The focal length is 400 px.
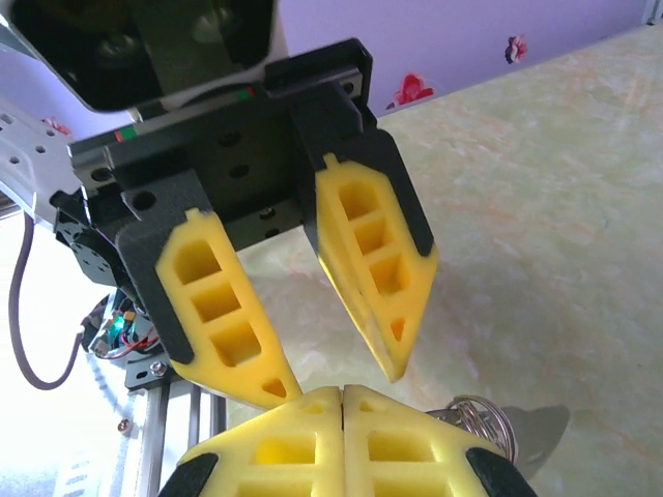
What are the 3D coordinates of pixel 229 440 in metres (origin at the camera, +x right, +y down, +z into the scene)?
(-0.018, 0.033, 0.068)

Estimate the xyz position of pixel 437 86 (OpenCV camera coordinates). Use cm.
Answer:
(17.1, -26.9, 66.3)

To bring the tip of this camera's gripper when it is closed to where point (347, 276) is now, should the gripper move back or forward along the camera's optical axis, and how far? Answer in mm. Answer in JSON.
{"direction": "forward", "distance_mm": 31}

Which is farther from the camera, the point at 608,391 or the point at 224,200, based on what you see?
the point at 608,391

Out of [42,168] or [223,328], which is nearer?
[223,328]

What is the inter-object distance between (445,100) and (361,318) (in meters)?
0.516

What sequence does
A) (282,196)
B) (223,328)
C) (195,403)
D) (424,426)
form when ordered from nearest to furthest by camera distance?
(424,426) < (223,328) < (282,196) < (195,403)

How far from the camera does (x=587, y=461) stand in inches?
9.44

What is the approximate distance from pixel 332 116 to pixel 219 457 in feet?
0.307

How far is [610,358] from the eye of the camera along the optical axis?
0.276 metres

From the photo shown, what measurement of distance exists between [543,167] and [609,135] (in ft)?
0.283

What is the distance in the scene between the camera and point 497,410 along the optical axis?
0.850ft

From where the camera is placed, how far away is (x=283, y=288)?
396 millimetres

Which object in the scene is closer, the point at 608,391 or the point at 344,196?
the point at 344,196

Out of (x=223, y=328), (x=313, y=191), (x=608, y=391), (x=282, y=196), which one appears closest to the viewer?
(x=223, y=328)

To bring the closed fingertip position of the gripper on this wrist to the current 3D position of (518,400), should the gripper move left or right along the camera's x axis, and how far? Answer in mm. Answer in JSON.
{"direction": "right", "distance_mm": 124}

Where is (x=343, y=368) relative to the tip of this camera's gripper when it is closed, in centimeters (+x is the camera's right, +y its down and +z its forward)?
(0.5, 5.8, 22.9)

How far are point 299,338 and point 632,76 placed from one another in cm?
51.9

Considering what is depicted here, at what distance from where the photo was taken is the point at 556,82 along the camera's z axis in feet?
1.734

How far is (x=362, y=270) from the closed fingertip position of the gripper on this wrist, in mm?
36

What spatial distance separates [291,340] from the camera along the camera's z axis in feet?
1.154

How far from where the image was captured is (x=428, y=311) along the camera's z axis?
1.111ft

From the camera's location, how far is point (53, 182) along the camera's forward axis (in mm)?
297

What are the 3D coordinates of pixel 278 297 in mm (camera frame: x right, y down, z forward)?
(-54, 47, 389)

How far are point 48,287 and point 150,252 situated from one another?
1.655ft

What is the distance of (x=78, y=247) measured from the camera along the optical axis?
0.308 meters

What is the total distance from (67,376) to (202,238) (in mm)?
352
